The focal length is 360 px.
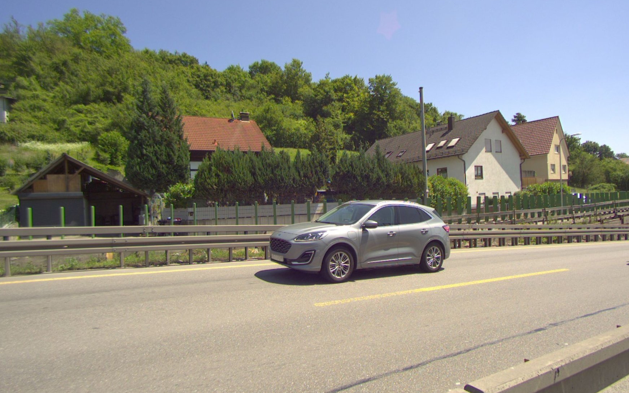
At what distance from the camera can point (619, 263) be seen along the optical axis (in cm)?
984

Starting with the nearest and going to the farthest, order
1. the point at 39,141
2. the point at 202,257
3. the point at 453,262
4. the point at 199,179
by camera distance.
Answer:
the point at 453,262 < the point at 202,257 < the point at 199,179 < the point at 39,141

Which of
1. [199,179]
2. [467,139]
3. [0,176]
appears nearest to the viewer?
[199,179]

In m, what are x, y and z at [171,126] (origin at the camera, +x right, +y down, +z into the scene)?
(-8.99, -4.21, 22.45)

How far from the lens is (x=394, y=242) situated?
7736 millimetres

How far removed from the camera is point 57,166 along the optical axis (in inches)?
884

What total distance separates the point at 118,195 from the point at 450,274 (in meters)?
26.1

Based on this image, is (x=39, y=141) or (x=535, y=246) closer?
(x=535, y=246)

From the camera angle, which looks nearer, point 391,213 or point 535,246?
point 391,213

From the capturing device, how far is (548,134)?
49671 mm

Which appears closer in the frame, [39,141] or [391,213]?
[391,213]

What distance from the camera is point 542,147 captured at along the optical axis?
4896cm

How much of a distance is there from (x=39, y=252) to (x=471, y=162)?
1430 inches

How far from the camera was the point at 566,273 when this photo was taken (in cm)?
810

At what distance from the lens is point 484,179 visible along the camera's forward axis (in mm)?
37364

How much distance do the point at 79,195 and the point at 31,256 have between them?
14328 millimetres

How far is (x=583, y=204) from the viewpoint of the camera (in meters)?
22.6

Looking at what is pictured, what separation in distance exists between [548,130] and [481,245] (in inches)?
1807

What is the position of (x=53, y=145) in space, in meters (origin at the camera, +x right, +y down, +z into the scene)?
(-27.83, -5.20, 37.96)

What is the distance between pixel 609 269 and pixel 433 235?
4.57 meters

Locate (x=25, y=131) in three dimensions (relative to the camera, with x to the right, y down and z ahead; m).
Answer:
(-31.01, -6.71, 38.26)

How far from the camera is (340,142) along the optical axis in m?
64.8

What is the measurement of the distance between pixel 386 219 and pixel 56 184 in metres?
20.9
